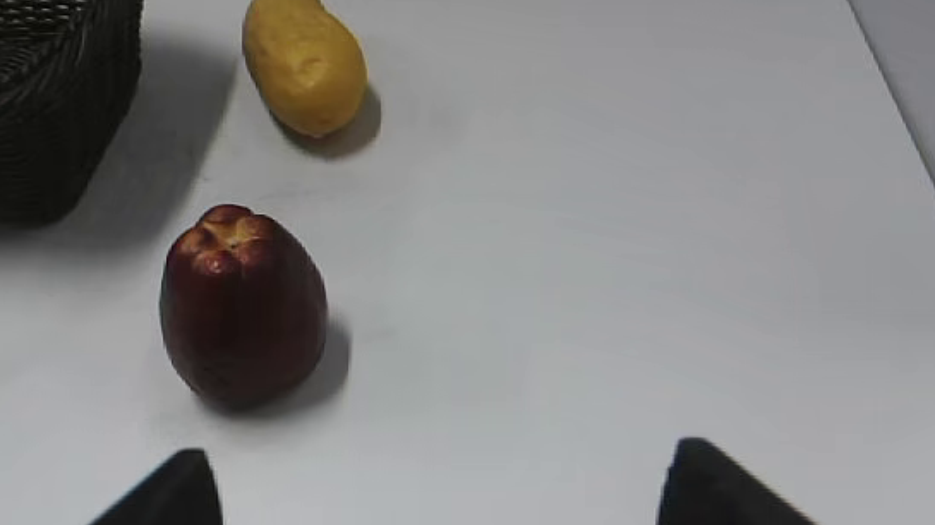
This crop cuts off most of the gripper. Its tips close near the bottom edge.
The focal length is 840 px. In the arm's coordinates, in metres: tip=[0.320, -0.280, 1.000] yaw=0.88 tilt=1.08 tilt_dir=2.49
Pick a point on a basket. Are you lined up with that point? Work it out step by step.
Basket: at (7, 86)
Where the gripper would land if lowered straight down: below the image
Gap right in the image ≈ -0.184 m
Gap up in the image ≈ 0.244 m
Image right, in the arm's axes = (cos(yaw), sin(yaw)) = (cos(0.88), sin(0.88)) = (0.637, 0.771)
Image up, in the arm's axes = (-sin(yaw), cos(yaw)) = (-0.771, 0.637)
Move = gap right × image right + gap up × image up = -0.184 × (0.637, 0.771) + 0.244 × (-0.771, 0.637) = (-0.305, 0.014) m
New position = tip + move = (0.320, -0.280) + (-0.305, 0.014) = (0.015, -0.266) m
Length of the move = √((-0.305)² + 0.014²) = 0.305 m
Lined up (within 0.02 m)? 0.305 ≥ 0.02, so no
